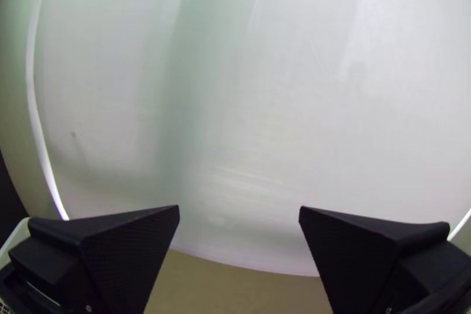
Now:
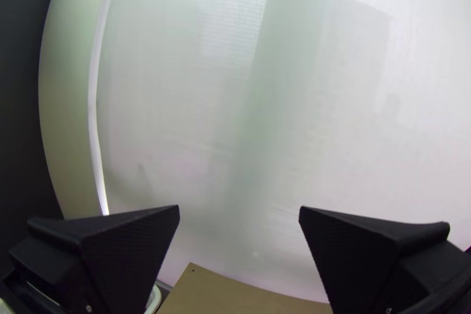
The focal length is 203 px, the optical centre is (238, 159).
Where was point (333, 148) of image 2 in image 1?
[269, 91]
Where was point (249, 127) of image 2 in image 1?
[171, 75]
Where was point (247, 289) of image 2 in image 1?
[196, 260]
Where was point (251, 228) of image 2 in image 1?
[188, 191]
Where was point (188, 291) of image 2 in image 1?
hidden
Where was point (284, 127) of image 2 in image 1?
[209, 70]
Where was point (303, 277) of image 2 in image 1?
[256, 243]
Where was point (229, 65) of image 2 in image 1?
[148, 11]
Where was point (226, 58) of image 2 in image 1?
[146, 4]
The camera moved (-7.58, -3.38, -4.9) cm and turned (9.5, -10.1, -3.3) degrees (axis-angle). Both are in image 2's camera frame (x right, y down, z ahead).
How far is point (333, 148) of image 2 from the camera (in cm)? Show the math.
Same point in image 1: (269, 91)
Lens distortion: too large to triangulate
Depth by eye ≈ 38.4 cm
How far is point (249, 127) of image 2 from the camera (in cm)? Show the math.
Same point in image 1: (171, 75)
Lens distortion: too large to triangulate
Depth by eye ≈ 41.5 cm
